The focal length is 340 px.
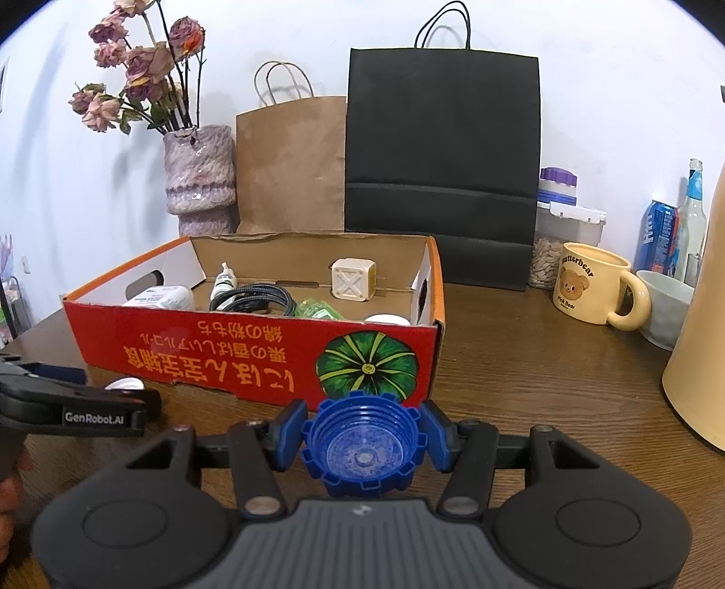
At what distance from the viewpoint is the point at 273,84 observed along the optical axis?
1.509 feet

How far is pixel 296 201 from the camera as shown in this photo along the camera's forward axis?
1.568 ft

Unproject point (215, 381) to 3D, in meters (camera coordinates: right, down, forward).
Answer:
(-0.103, 0.037, 0.216)

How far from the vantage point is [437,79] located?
32.9 centimetres

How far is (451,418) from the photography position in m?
0.208

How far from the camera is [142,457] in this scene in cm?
6.8

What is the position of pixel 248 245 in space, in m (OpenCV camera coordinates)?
(-0.147, -0.104, 0.403)

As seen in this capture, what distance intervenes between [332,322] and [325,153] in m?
0.372

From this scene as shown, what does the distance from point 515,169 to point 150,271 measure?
1.491ft

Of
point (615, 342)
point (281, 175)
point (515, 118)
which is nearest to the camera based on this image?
point (615, 342)

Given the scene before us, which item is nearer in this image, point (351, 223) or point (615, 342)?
point (615, 342)

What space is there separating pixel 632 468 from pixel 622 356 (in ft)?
0.515

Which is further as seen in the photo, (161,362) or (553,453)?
(161,362)

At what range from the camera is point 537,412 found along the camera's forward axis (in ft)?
0.686

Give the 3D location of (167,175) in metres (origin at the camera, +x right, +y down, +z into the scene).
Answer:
(-0.328, -0.254, 0.452)

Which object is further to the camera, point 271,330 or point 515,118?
point 515,118

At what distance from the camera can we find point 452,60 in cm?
31.2

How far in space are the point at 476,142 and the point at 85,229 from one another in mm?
1027

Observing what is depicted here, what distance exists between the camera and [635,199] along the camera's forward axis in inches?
15.85

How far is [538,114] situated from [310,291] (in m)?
0.362

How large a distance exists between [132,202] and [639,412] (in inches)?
38.14

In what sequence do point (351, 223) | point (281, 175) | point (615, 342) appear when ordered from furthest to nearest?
point (281, 175), point (351, 223), point (615, 342)

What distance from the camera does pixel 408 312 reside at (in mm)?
348
